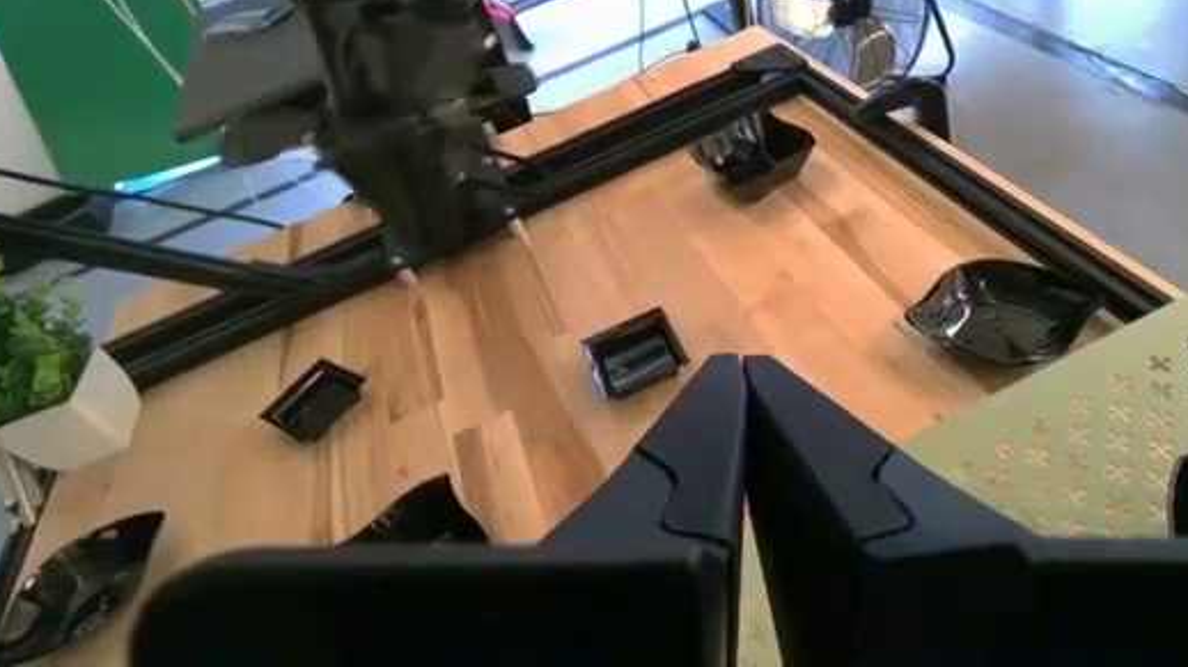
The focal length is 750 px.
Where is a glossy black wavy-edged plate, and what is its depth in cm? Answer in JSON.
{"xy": [1003, 310], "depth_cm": 45.2}
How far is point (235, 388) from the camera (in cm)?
61.6
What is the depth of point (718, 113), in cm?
72.9
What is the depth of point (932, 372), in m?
0.452
